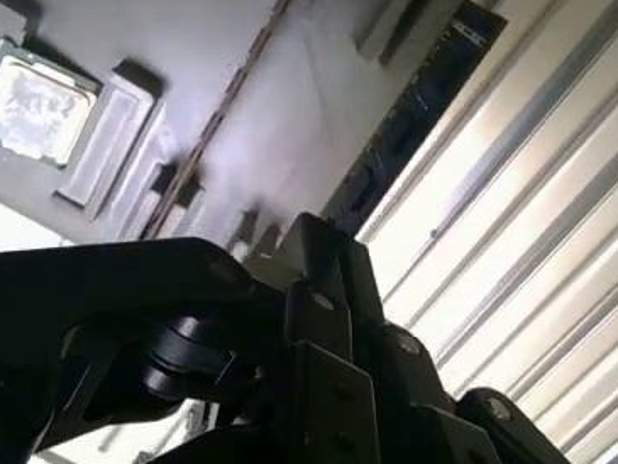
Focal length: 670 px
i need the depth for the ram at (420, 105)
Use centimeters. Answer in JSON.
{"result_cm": 15.0}
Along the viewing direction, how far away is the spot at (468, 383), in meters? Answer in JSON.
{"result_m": 0.295}
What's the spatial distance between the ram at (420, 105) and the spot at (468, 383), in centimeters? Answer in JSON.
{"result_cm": 18.0}
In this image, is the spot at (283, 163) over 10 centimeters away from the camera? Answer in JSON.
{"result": true}
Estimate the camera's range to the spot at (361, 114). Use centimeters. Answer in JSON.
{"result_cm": 23.9}
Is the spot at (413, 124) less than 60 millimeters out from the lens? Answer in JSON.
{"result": false}
